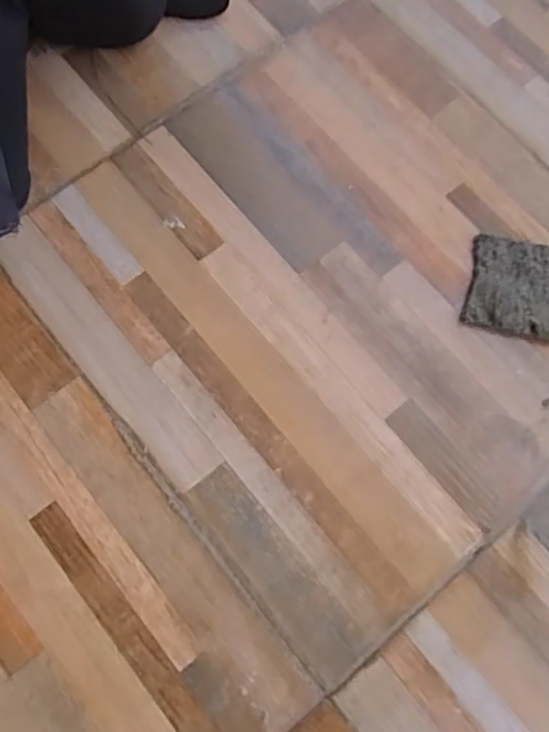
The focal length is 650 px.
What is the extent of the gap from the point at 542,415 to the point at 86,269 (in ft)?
1.15

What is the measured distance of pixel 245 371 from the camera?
47.6cm

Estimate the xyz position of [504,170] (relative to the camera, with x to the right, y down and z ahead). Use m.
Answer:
(0.187, -0.162, 0.552)

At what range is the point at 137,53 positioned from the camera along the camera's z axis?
535 mm

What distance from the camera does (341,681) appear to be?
430 mm

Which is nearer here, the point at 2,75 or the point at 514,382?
the point at 2,75

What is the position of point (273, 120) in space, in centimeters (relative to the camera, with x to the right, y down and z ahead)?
(-0.2, -20.4, 53.2)

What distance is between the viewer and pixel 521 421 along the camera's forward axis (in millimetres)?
493

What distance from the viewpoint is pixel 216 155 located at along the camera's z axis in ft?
1.70

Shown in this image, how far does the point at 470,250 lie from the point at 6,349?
0.36 m

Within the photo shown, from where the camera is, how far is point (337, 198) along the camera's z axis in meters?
0.52

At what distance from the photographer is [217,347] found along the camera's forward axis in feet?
1.56

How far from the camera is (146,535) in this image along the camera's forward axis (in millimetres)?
436

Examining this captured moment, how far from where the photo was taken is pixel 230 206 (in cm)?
50.5

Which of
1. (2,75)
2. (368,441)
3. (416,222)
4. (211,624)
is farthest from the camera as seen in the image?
(416,222)

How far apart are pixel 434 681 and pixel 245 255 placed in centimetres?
31.5

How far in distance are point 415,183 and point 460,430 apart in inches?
7.93

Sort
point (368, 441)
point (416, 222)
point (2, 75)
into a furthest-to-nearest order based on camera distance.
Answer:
1. point (416, 222)
2. point (368, 441)
3. point (2, 75)

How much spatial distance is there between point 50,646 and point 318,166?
40.1 centimetres

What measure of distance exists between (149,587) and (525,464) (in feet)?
0.90

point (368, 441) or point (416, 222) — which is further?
point (416, 222)

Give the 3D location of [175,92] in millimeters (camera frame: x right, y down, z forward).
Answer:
(-84, -230, 531)

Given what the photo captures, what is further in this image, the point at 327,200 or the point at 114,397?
the point at 327,200
